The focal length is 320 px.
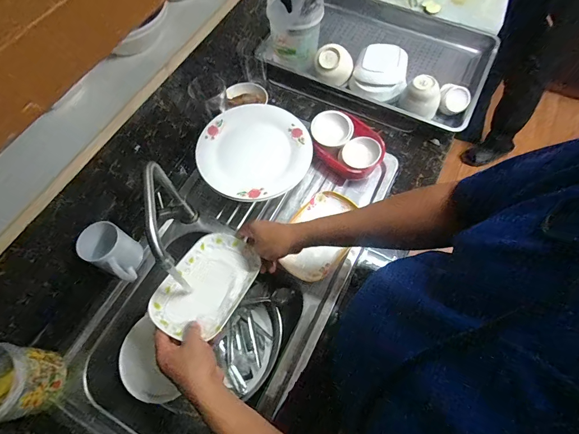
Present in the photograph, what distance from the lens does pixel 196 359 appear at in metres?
0.461

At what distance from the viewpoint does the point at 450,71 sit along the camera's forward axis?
3.159 ft

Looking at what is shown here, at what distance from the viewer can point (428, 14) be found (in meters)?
0.966

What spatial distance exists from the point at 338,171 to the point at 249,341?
17.11 inches

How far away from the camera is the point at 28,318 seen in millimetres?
574

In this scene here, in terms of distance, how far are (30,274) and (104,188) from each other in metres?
0.194

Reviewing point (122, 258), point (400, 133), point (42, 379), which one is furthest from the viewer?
point (400, 133)

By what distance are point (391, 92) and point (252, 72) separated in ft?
1.204

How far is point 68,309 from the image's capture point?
0.621m

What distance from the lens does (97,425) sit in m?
0.565

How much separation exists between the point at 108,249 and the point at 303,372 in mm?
437

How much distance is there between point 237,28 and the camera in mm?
793

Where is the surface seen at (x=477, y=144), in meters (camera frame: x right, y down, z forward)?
(0.995, -0.385, 1.709)

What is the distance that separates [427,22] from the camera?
0.959 m

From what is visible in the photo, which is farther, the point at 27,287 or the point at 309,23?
the point at 309,23

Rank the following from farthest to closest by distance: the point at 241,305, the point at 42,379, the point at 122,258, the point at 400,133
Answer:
the point at 400,133 → the point at 241,305 → the point at 122,258 → the point at 42,379

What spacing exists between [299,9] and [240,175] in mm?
456

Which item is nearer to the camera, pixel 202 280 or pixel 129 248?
pixel 202 280

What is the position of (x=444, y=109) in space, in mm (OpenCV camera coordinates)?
(395, -276, 824)

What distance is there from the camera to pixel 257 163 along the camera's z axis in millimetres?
694

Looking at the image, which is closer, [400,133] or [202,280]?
[202,280]

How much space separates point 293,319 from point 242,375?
154 mm

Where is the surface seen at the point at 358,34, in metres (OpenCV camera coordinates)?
(0.218, -0.580, 1.023)
